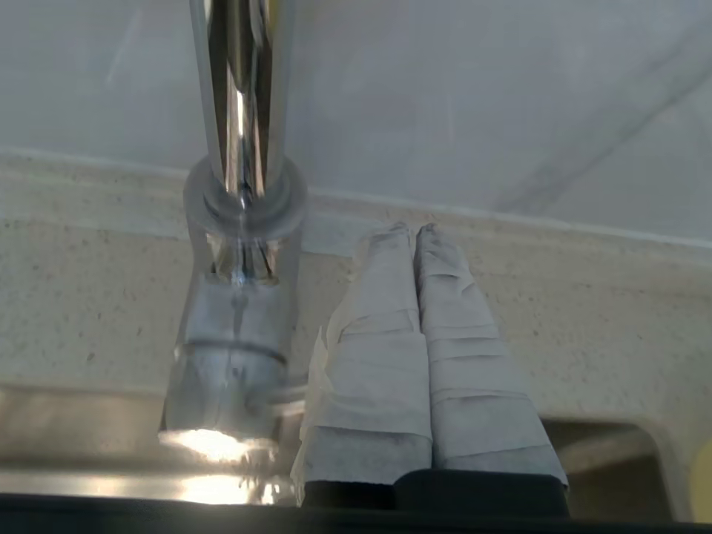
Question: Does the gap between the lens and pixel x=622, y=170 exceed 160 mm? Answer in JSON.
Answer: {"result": true}

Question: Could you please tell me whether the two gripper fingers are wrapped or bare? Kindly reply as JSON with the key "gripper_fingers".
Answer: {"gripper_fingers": "wrapped"}

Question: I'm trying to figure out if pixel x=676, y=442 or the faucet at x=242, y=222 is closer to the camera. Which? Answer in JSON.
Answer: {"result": "faucet at x=242, y=222"}

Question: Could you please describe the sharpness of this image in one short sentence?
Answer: The image looks rather soft and slightly blurry.

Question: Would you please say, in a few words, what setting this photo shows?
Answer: A sink and speckled countertop

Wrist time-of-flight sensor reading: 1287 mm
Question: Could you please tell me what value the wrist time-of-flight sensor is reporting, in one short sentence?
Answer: The wrist time-of-flight sensor is reporting 1287 mm.

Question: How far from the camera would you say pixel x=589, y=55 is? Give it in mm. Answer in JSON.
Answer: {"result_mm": 203}

